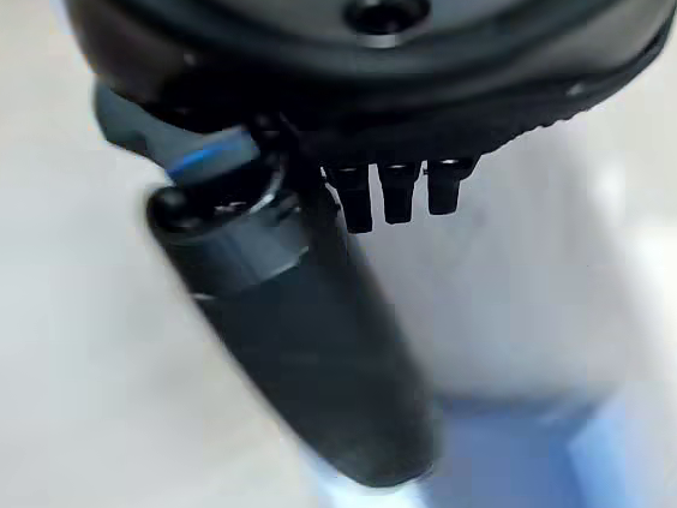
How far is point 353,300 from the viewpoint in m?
0.075

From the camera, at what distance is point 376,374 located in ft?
0.265

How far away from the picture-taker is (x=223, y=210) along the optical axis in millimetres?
63

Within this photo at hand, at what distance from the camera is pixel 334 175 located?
10.5cm

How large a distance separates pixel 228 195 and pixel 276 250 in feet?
0.040

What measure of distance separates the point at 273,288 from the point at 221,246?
0.012 meters

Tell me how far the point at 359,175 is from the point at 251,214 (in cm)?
5.7

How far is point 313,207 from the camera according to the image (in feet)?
0.223

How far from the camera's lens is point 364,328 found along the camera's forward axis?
0.253 ft

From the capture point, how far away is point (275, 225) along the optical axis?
0.063m

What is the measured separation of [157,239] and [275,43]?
0.037 meters

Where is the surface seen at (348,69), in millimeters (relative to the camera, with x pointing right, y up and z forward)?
(1, 25, 49)

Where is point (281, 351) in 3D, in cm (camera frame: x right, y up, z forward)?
(-1.1, -1.9, 7.2)

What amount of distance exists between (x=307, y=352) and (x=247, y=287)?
0.061 ft

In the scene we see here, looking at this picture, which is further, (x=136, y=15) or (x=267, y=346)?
(x=267, y=346)

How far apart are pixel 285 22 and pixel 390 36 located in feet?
0.044

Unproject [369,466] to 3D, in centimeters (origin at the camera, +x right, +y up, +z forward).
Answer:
(0.8, -5.5, 9.3)

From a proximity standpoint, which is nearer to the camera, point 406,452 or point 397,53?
point 397,53

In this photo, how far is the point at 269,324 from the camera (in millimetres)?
69

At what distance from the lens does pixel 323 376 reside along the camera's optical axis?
0.076m

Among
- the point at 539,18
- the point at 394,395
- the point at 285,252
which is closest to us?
the point at 539,18

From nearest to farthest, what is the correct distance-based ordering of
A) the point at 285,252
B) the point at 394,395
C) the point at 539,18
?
1. the point at 539,18
2. the point at 285,252
3. the point at 394,395

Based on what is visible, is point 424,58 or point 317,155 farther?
point 317,155
